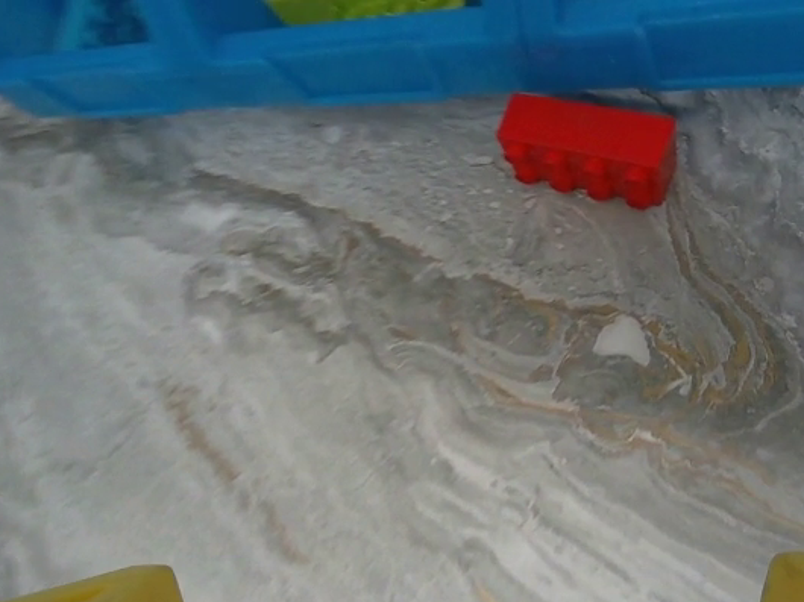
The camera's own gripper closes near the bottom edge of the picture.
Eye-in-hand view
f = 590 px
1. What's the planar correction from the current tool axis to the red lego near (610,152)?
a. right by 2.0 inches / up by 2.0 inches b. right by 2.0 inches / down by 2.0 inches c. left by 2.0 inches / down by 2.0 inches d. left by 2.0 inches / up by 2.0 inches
a
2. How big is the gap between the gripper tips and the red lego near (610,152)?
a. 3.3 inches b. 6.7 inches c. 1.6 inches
b
